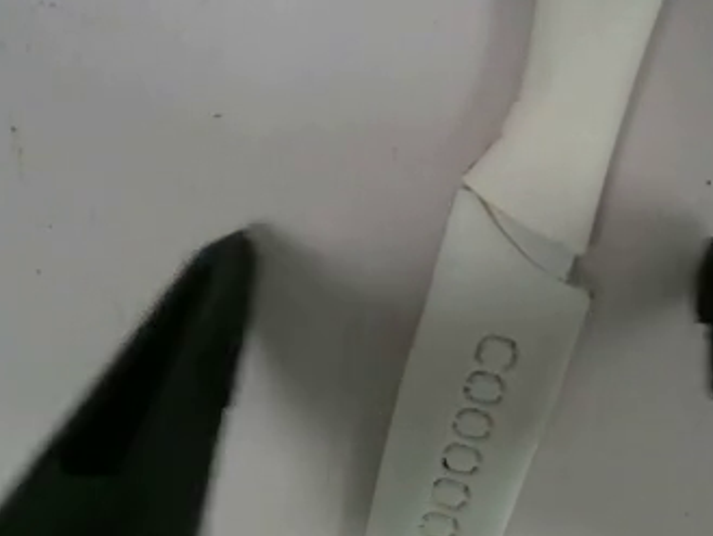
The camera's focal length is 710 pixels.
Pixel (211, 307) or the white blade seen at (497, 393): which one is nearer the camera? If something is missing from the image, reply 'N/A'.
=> pixel (211, 307)
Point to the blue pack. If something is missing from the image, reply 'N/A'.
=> N/A
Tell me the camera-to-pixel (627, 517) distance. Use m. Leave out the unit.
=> 0.130
